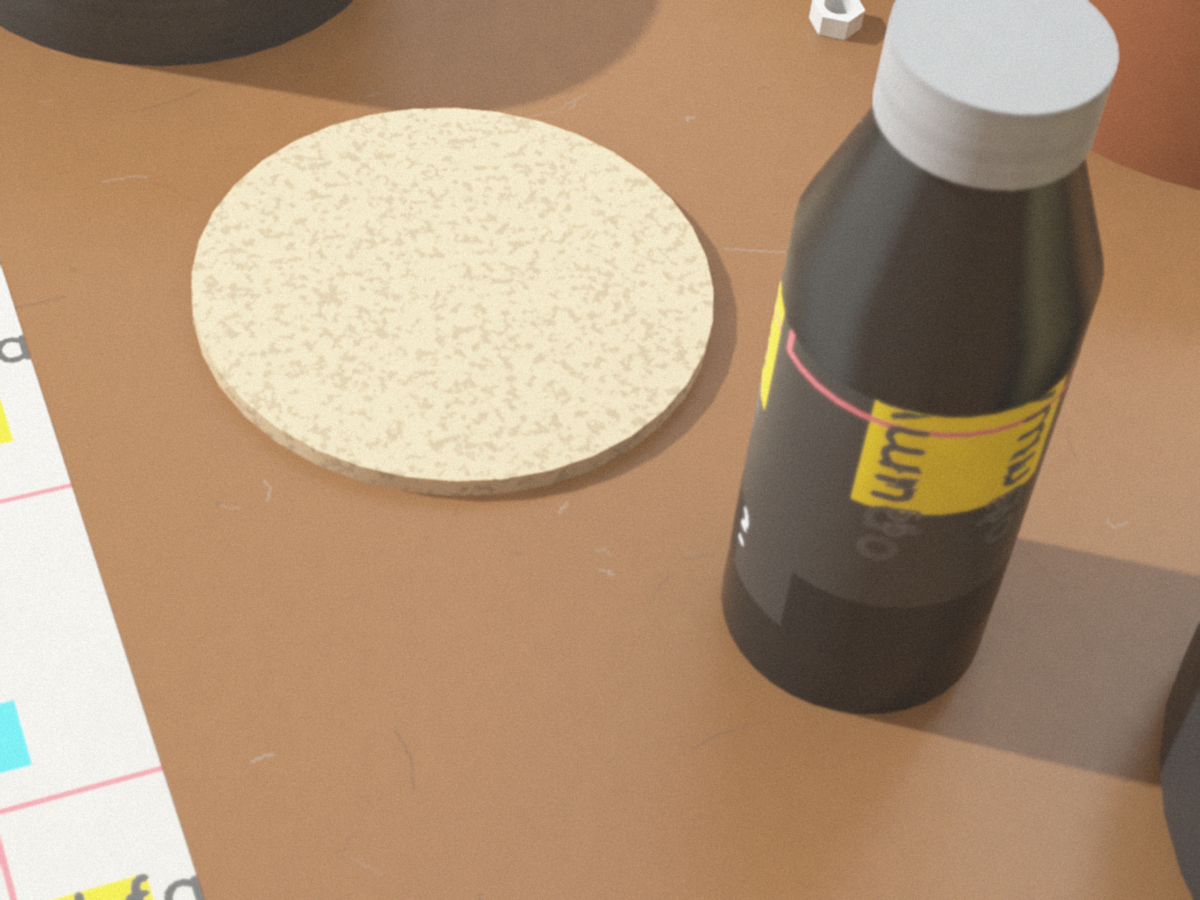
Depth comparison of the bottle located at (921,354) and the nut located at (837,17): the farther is the nut.
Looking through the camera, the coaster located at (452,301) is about 43.7 cm away.
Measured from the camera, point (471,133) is 46.7 cm away.
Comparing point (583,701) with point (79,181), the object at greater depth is point (79,181).
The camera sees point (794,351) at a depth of 34.4 cm.
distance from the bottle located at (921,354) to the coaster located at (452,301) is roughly 13.2 cm
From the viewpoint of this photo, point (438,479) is 40.9 cm away.
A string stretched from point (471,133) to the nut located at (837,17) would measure 8.5 cm.
